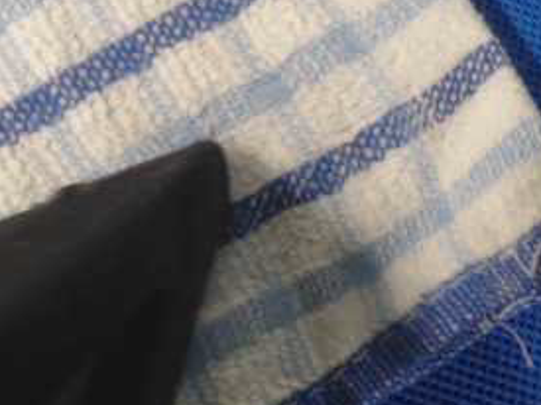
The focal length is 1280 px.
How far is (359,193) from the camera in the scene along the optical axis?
0.149 m

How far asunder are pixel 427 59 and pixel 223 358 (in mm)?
46

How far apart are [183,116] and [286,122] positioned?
0.059 feet

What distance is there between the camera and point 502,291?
16.5 cm

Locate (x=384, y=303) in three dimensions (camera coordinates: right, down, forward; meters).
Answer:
(0.014, 0.012, 0.154)

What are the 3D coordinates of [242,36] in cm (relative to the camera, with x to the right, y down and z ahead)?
(-0.3, -1.9, 15.0)

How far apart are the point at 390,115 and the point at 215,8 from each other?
2.4 centimetres

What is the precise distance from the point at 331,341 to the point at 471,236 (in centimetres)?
2.4

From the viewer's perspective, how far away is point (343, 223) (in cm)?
14.8

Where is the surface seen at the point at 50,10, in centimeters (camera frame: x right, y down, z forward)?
(-2.5, -2.2, 14.8)

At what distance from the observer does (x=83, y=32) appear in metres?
0.147

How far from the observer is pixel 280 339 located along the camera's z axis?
0.161 m

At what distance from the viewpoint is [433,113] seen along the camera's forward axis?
0.498 ft

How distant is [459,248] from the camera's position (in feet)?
0.530

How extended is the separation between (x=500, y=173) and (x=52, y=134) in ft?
0.187

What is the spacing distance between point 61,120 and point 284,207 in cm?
2.9

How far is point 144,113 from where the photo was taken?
160 mm

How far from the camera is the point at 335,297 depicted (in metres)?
0.149
